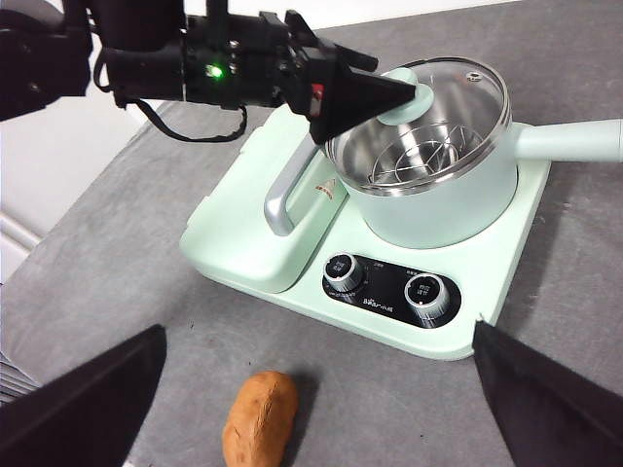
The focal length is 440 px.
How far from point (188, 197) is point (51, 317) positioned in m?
0.28

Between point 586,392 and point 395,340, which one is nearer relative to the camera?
point 586,392

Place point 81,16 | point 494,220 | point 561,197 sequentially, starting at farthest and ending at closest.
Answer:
1. point 561,197
2. point 494,220
3. point 81,16

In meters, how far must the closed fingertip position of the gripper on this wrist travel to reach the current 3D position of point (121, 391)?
0.05

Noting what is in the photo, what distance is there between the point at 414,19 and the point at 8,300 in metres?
0.85

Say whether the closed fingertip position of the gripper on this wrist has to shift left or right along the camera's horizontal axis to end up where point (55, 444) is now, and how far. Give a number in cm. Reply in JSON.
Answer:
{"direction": "left", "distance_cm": 4.9}

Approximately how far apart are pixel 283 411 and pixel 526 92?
1.521ft

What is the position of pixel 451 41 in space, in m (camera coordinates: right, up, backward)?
(0.201, 0.292, -0.673)

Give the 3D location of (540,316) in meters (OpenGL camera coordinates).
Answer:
(0.191, -0.073, -0.381)

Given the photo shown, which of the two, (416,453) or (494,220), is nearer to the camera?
(416,453)

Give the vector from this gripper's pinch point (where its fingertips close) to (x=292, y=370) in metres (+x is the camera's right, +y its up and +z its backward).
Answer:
(-0.029, -0.112, -0.327)

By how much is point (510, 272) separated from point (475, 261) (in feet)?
0.09

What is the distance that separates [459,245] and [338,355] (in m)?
0.16

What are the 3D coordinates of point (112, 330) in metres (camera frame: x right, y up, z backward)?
(-0.282, -0.134, -0.602)

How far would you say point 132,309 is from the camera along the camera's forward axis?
0.61 meters

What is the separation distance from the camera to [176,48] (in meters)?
0.28

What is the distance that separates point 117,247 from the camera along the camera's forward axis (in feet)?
2.36

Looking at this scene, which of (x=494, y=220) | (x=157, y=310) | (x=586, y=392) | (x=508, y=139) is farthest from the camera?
(x=157, y=310)

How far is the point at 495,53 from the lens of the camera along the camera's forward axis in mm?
612

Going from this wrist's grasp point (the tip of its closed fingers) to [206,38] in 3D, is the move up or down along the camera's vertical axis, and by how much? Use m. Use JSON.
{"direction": "up", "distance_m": 0.156}

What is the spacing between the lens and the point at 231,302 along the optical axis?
54.2cm

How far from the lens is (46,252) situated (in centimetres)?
80.6

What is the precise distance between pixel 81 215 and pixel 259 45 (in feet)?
2.24

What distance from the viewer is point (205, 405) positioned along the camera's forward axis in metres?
0.47

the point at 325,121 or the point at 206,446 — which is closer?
the point at 325,121

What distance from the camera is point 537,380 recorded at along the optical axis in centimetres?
9.0

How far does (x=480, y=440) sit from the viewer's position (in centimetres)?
34.5
